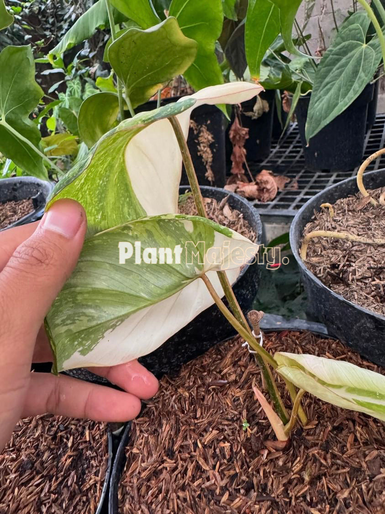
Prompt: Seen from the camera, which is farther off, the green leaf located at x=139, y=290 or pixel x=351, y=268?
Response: pixel x=351, y=268

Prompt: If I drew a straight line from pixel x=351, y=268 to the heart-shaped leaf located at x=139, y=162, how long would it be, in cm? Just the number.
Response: 19.4

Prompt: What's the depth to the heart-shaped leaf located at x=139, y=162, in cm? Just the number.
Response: 30.5

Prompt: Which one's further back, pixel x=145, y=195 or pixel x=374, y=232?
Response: pixel x=374, y=232

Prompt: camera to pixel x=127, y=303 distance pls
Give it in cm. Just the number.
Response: 28.6

